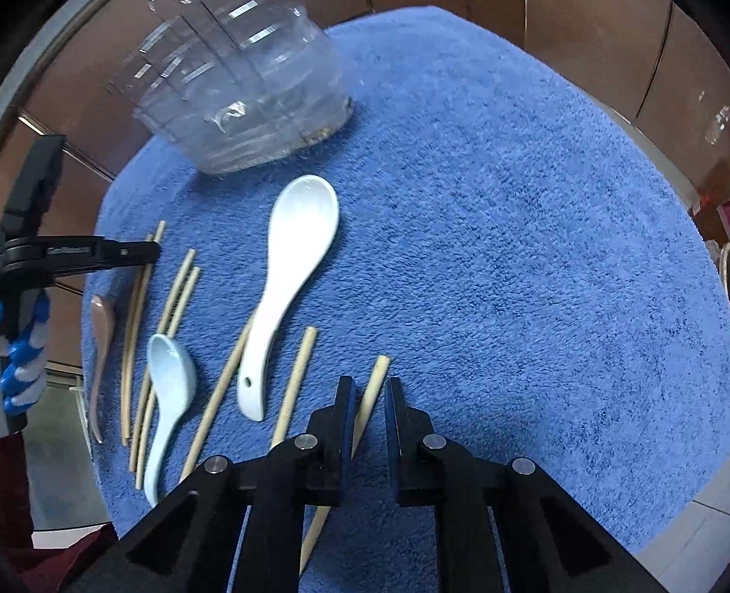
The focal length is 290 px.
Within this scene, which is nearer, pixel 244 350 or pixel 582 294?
pixel 582 294

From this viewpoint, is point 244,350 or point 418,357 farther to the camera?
point 244,350

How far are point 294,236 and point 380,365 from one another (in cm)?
8.1

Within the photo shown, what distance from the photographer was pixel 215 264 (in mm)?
181

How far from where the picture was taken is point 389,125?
0.174 m

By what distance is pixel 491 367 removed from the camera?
0.394ft

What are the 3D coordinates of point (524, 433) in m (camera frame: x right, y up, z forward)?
(0.073, -0.062, 0.107)

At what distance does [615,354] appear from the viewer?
102 mm

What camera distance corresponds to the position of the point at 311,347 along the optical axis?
143 millimetres

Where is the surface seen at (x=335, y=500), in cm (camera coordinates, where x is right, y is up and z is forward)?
(-0.8, -5.2, 6.0)

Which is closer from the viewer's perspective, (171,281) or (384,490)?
(384,490)

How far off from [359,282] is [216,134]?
5.47 inches

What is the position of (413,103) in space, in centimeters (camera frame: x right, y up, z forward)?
(3.5, 14.1, 17.6)

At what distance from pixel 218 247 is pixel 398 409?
0.535ft

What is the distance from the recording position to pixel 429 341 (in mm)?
131

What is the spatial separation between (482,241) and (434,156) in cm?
6.3

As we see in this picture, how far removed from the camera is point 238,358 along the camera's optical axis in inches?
6.01

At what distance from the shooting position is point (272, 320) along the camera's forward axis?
143mm

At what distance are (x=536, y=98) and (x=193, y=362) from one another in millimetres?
312

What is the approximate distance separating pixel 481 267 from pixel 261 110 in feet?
0.498

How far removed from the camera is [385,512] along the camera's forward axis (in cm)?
11.2
